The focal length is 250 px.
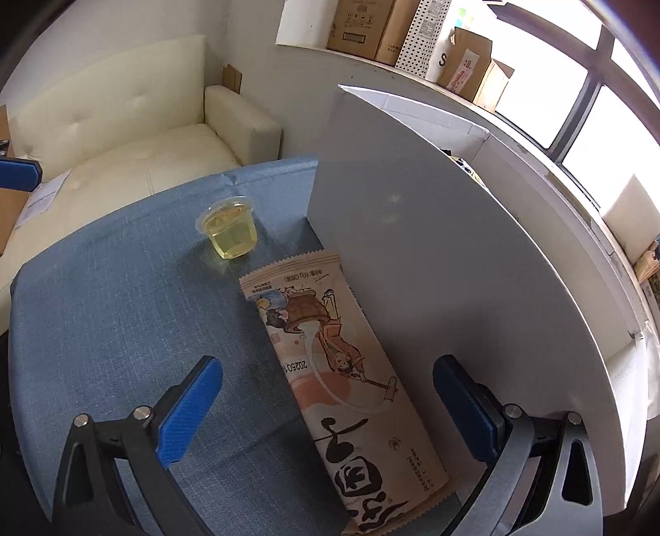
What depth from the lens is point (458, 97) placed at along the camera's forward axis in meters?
0.40

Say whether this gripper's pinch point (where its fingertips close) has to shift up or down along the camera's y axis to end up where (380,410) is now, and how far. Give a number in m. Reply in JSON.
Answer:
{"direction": "down", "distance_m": 0.028}

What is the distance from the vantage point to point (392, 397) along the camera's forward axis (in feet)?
0.40

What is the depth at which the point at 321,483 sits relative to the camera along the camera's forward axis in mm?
108

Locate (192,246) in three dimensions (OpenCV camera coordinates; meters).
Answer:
(-0.104, -0.030, 0.178)

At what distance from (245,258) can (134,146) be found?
1022 mm

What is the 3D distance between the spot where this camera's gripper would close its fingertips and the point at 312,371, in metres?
0.01

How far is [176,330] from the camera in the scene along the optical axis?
140 mm

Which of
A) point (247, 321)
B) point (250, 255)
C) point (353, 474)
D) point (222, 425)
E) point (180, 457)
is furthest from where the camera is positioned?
point (250, 255)

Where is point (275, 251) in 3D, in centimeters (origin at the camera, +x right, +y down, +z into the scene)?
(-3.8, -2.6, 19.2)

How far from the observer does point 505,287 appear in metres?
0.07

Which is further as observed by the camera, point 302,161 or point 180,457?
point 302,161

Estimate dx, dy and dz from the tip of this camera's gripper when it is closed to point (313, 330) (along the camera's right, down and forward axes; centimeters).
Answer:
(-0.8, -1.2, 0.9)

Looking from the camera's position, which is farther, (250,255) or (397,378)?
(250,255)

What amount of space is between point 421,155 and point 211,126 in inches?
43.42

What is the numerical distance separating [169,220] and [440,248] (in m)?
0.21

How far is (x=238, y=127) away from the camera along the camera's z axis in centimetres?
65.5

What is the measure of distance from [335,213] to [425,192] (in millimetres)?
84

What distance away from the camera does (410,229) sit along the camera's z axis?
10.8 cm

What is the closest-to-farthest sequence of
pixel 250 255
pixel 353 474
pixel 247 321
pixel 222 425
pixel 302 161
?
pixel 353 474, pixel 222 425, pixel 247 321, pixel 250 255, pixel 302 161

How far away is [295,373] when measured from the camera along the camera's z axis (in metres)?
0.12

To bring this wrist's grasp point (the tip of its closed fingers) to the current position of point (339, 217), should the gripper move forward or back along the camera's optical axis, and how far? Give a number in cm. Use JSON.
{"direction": "forward", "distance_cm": 3.7}

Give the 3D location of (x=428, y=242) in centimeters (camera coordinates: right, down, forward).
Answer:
(4.4, -1.8, 10.0)

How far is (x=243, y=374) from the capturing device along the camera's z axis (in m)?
0.14

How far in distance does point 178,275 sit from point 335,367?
0.417ft

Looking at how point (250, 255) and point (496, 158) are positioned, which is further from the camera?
point (496, 158)

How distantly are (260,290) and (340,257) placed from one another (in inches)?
2.36
